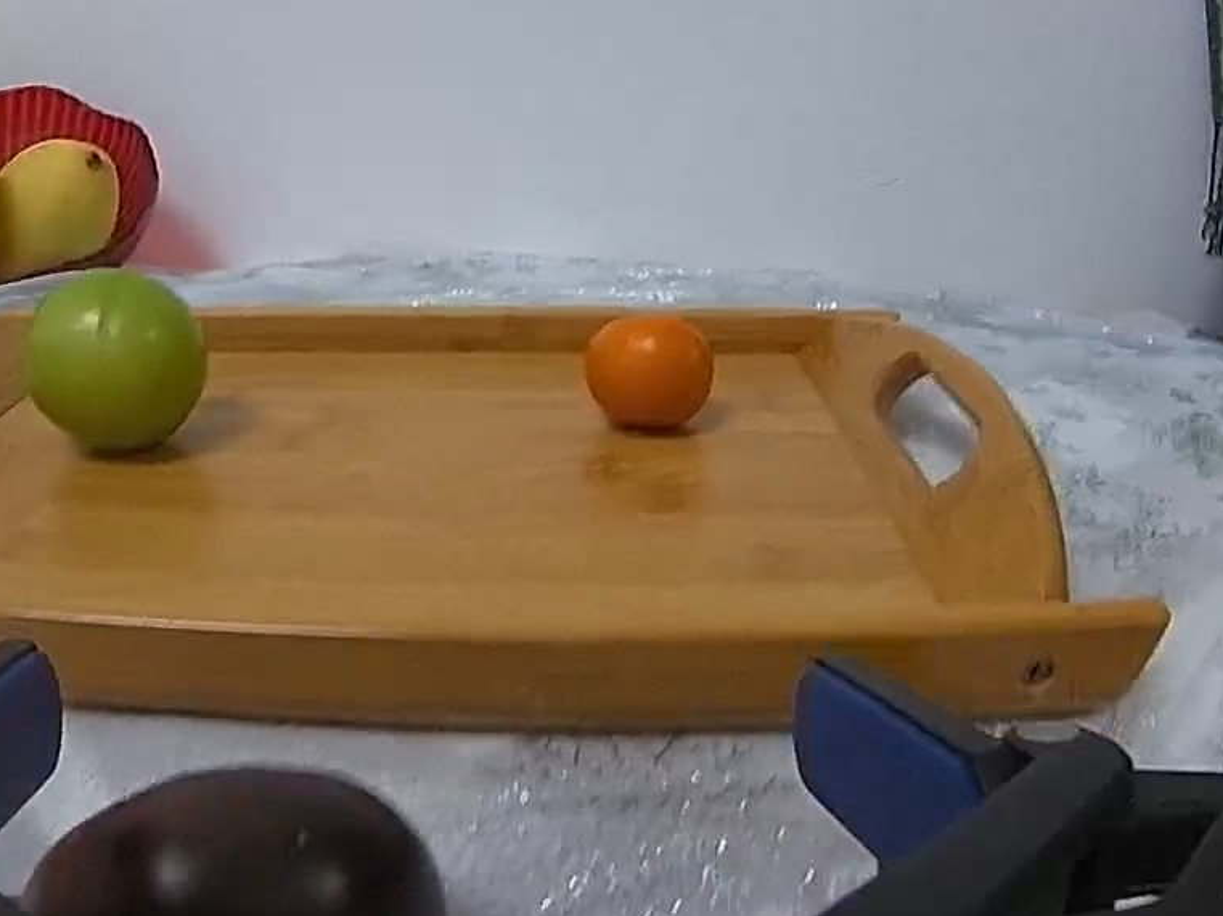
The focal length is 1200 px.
Which way would a fan aimed from the dark brown fruit near (245, 870) at the orange near (646, 362) push the air, left or right as seen by the camera?
right
If this image were projected onto a thin screen and watched from in front of the screen, would the apple near (119, 347) appear to the left or right of the orange near (646, 362)?
left
If pixel rows were numbered from the bottom of the photo upward, which of the orange near (646, 362) or the dark brown fruit near (245, 870) would sit on a higher-numbered row?
the orange
Pushing it toward the image centre, which direction does the dark brown fruit near (245, 870) go: left or right?
right
